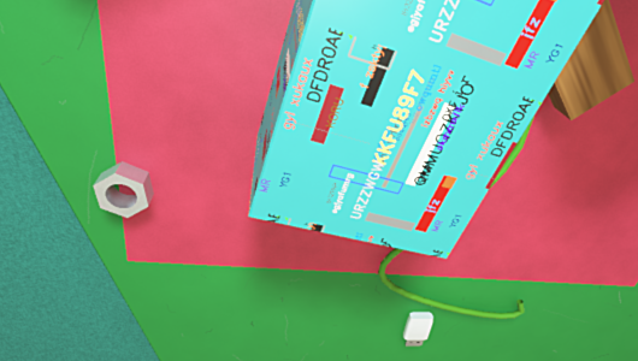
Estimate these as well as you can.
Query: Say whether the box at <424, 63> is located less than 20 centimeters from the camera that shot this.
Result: yes
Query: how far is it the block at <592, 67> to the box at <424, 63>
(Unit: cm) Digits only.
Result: 12.6
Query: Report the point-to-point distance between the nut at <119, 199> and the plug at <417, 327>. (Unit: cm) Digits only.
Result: 23.2
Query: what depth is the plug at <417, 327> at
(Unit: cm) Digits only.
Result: 34.4
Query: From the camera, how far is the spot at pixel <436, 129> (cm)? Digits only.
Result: 17.4
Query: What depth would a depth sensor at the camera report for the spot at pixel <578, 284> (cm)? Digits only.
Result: 34.2
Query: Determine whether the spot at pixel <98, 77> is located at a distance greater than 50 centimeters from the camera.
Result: no
